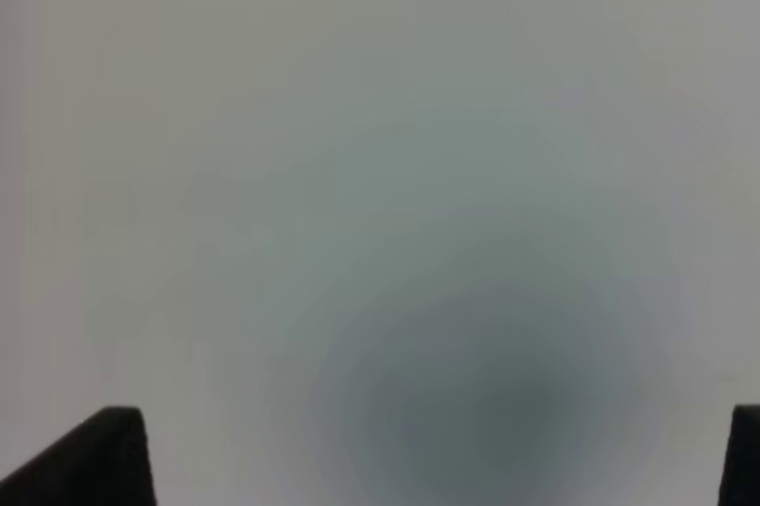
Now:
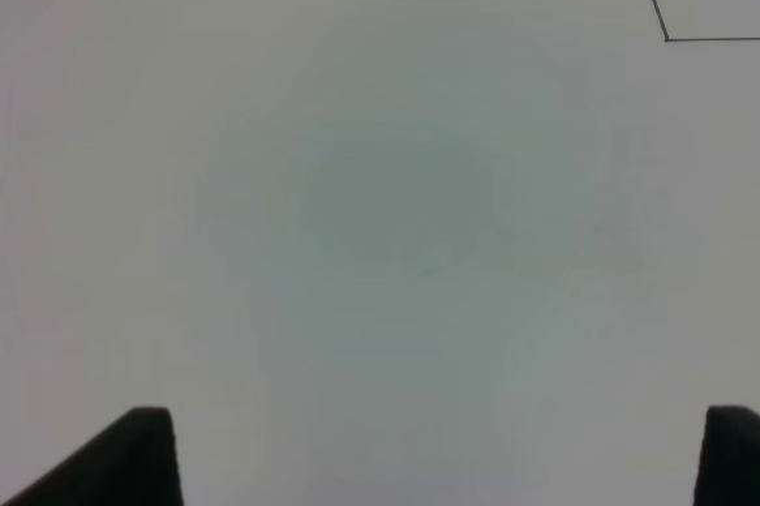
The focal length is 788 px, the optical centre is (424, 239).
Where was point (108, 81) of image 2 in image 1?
[186, 242]
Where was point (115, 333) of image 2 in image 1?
out of view
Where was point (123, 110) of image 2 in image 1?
[209, 280]
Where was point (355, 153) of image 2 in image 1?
[456, 309]
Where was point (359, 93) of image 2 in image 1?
[450, 224]
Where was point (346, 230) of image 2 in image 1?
[461, 412]
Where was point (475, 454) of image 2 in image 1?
out of view
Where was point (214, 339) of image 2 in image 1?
out of view
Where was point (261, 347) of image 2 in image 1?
out of view
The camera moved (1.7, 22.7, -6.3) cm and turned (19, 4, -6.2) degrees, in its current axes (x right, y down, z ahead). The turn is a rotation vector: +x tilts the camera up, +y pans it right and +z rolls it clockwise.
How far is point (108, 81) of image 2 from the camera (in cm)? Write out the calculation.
Match in image 1: (186, 242)
Lens distortion: small
Corrected for the turn = (186, 242) rotated by (-19, -4, 6.2) degrees = (96, 485)
Parallax in y = 485 - 81 = 404 px
Pixels from centre = 485 - 239 = 246 px
Depth = (focal length * move down - pixels from centre * move ahead) / parallax = (788 * 22.7 - 246 * (-6.3)) / 404 = (17887.6 - (-1549.8)) / 404 = 19437.4 / 404 = 48.1 cm
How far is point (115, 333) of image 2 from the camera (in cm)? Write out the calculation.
Match in image 1: out of view, so can't triangulate
Depth: about 38.5 cm
